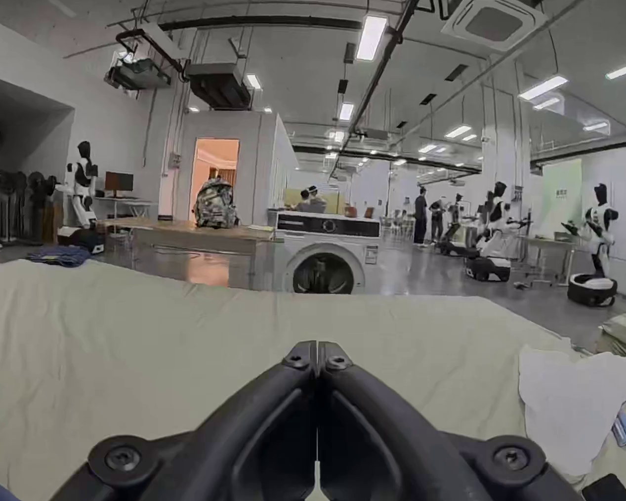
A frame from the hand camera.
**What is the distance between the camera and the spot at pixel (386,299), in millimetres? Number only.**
1022

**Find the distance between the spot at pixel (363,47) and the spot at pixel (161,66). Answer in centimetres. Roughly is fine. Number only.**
450

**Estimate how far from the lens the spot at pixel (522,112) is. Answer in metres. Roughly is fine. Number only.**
5.17

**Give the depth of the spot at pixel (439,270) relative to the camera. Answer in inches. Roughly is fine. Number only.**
185

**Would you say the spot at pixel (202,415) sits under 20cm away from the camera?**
No.

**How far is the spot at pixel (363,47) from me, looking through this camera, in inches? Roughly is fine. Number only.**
137

